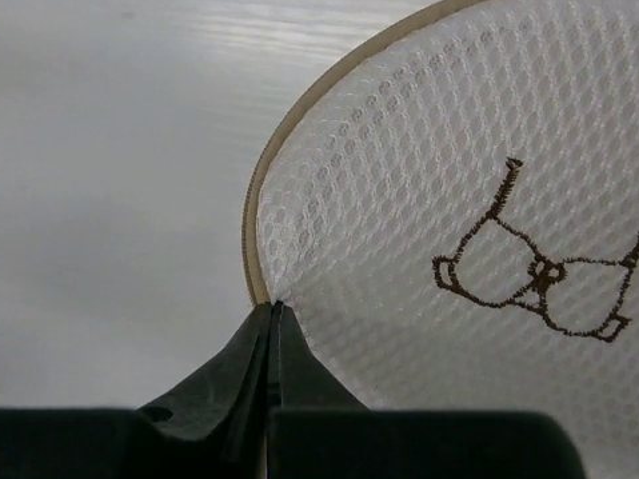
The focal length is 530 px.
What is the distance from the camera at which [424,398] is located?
163 mm

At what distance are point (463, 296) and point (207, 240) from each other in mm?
131

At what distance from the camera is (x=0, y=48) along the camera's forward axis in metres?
0.28

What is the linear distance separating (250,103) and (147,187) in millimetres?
70

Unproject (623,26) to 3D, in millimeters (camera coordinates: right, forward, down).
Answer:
(76, 136, -54)

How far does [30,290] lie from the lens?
0.993 feet

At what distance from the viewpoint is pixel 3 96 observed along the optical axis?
0.28 meters

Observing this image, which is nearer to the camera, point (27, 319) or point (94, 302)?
point (94, 302)

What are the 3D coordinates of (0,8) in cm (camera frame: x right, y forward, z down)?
(-17.0, 27.1, -12.3)

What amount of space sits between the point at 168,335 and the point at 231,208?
0.08m

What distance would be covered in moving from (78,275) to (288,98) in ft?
0.52

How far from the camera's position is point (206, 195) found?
0.24 meters

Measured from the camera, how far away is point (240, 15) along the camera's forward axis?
220 mm

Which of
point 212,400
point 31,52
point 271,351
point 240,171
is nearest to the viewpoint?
point 212,400

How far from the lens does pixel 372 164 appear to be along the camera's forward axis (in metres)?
0.15

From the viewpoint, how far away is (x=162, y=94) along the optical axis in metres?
0.24

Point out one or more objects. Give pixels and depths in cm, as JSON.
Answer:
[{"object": "laundry bag", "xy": [428, 135], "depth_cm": 14.8}]

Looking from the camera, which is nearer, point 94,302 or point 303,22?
point 303,22
